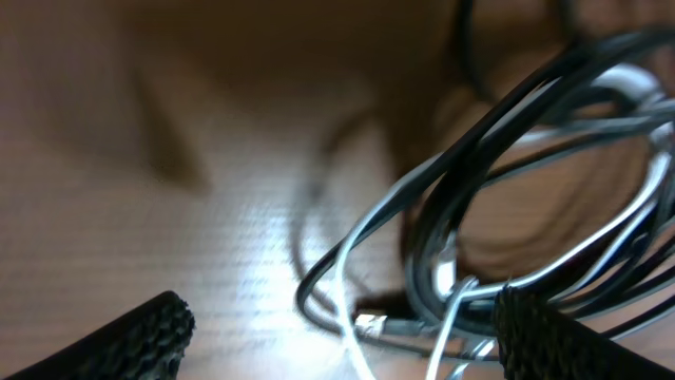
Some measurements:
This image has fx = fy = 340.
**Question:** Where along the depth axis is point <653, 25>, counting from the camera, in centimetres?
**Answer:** 14.0 centimetres.

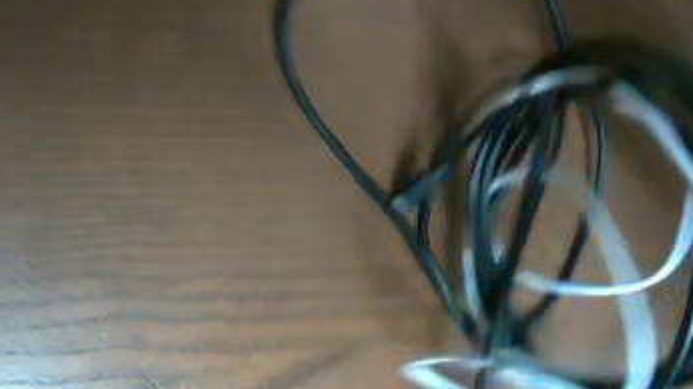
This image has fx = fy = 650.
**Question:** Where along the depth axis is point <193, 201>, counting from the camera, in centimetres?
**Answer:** 24.6 centimetres.

